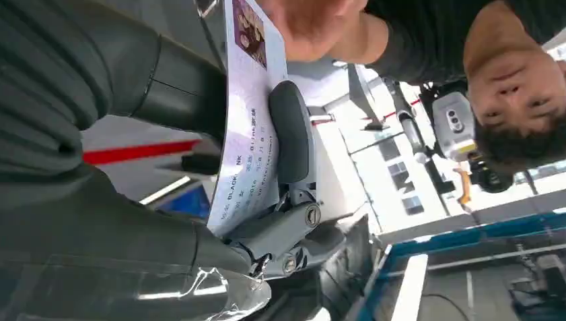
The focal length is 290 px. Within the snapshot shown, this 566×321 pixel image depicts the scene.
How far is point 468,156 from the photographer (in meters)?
1.58

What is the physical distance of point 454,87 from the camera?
63.47 inches

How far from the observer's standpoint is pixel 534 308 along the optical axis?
1531mm

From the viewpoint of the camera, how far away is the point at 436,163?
4917 mm

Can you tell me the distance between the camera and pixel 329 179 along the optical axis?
5297 mm

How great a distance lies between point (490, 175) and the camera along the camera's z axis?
1.63 meters

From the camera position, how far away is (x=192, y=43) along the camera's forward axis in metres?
1.31

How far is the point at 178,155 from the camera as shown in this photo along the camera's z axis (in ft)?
3.95
